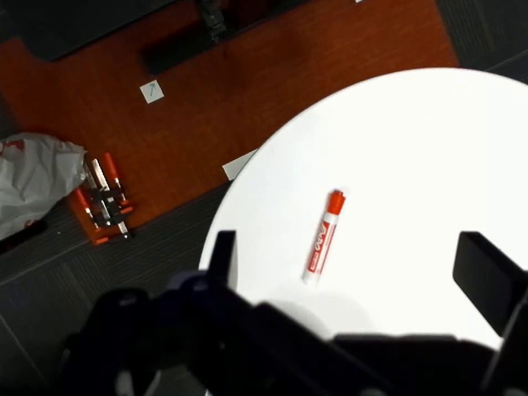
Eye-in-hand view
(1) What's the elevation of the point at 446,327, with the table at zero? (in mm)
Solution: 0 mm
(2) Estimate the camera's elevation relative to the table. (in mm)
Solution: 475 mm
